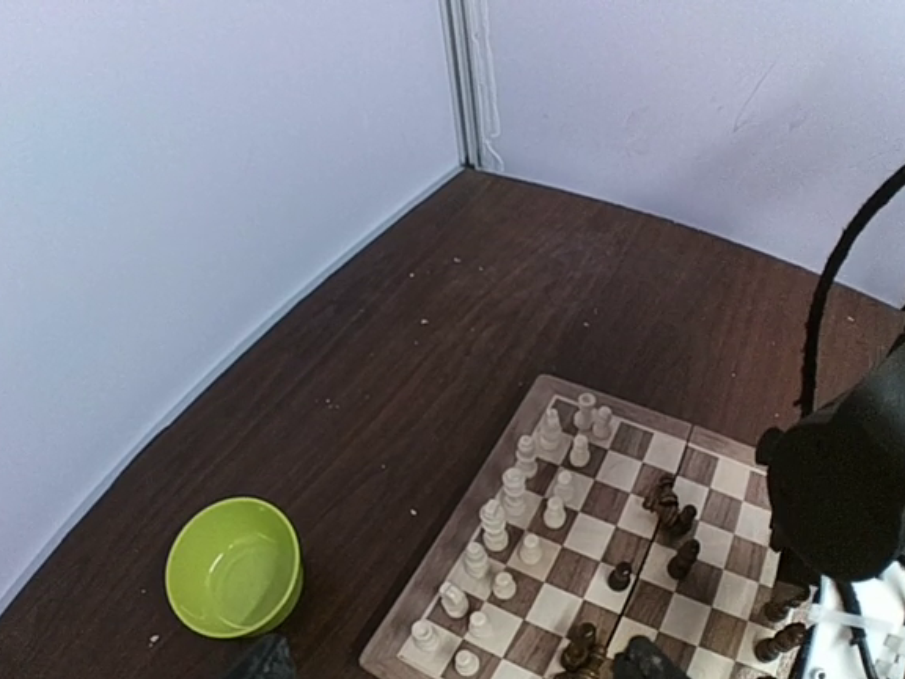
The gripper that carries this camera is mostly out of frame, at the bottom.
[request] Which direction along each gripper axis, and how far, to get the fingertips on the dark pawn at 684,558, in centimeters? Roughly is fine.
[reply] right by 16 cm, down by 15 cm, forward by 19 cm
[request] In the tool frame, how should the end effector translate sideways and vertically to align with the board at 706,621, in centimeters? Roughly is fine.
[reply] right by 17 cm, down by 18 cm
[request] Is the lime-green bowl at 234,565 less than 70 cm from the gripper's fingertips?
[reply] yes
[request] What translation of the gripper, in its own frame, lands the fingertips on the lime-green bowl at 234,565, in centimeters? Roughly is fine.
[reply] left by 18 cm, down by 20 cm, forward by 24 cm
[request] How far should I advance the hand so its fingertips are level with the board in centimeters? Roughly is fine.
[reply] 16 cm
